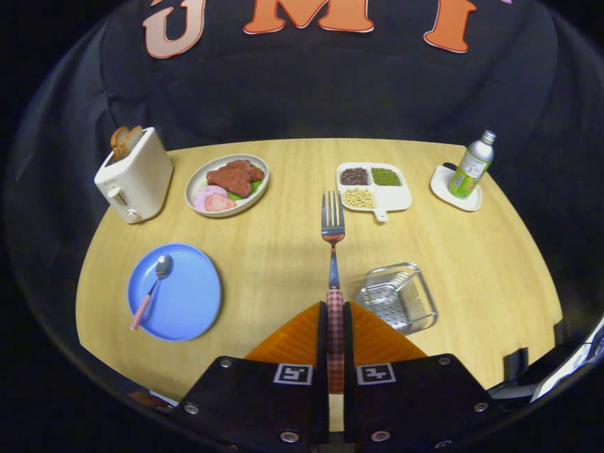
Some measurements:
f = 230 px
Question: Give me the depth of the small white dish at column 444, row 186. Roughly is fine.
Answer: 49 cm.

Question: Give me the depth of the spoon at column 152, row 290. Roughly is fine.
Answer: 28 cm.

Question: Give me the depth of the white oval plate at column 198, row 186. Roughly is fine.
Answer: 45 cm.

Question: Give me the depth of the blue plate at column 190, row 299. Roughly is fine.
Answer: 28 cm.

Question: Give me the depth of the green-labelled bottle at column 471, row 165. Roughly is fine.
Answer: 40 cm.

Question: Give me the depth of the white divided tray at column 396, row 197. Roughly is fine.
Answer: 45 cm.

